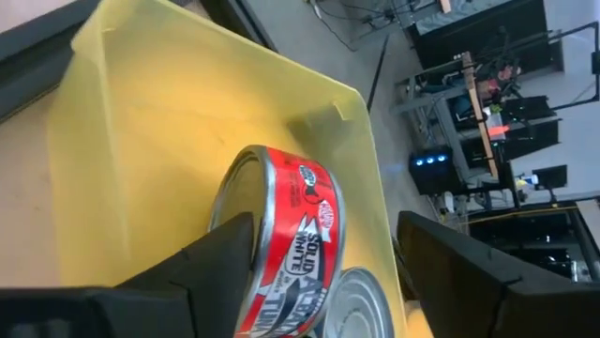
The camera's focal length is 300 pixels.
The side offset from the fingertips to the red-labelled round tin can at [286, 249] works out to 0.016 metres left.
